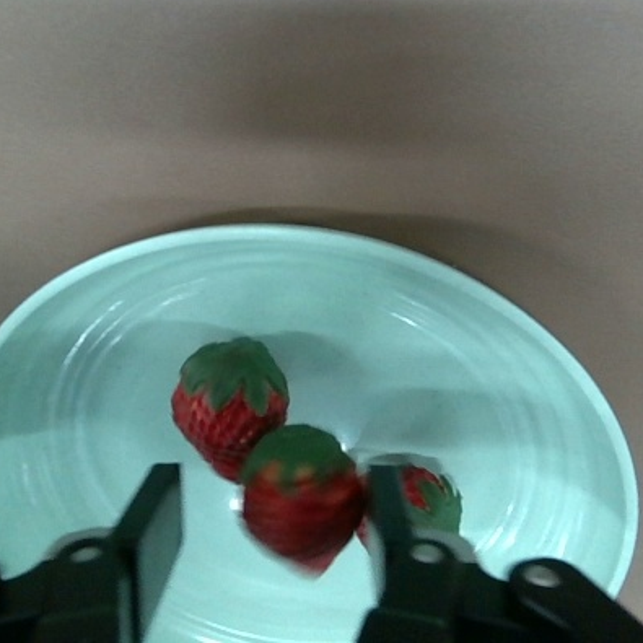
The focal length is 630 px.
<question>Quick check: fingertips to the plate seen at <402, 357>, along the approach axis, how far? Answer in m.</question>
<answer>0.018 m.</answer>
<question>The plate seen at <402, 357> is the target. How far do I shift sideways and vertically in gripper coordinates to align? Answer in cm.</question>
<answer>3.6 cm to the right; 3.3 cm up.</answer>
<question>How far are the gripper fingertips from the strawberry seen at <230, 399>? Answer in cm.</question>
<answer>3.1 cm.</answer>
